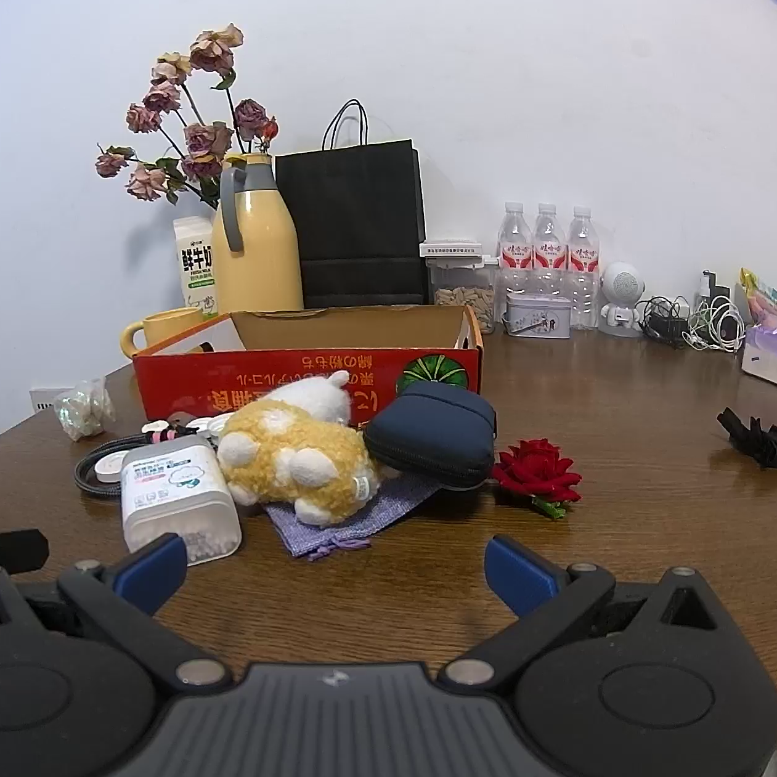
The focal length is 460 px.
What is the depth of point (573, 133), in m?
0.62
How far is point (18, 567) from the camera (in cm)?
15.4
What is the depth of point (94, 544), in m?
0.26
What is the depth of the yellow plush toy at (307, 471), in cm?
26.3
